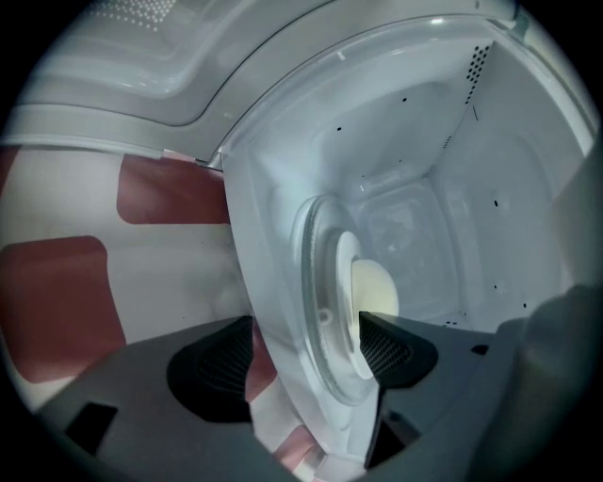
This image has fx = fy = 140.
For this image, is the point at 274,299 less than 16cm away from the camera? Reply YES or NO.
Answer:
YES
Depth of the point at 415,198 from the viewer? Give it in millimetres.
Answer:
228mm
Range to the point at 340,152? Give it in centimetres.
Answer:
13.5cm
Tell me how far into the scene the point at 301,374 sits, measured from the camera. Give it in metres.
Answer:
0.068m
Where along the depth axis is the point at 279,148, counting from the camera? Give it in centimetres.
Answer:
9.2cm
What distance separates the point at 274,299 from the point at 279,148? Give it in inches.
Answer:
4.0in
